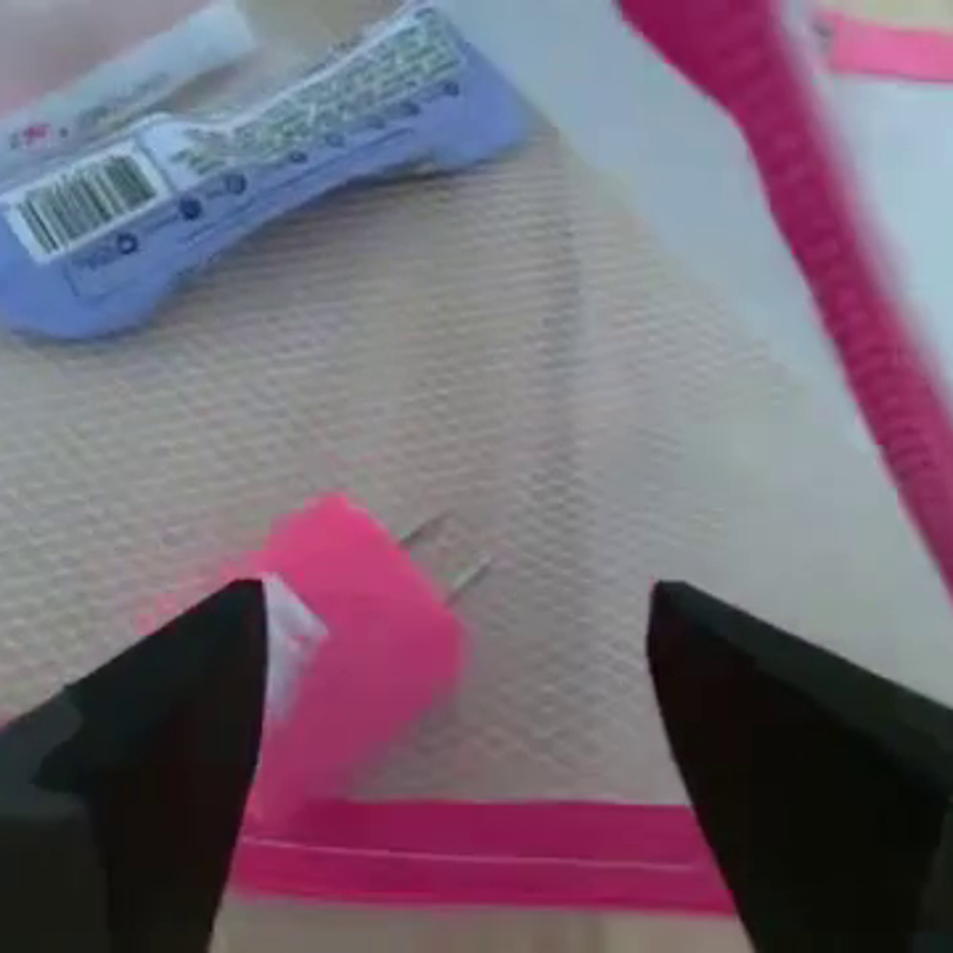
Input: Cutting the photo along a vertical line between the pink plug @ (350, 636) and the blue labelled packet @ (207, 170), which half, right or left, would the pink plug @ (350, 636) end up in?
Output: Right
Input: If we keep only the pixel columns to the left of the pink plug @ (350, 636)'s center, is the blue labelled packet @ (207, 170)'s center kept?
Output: Yes
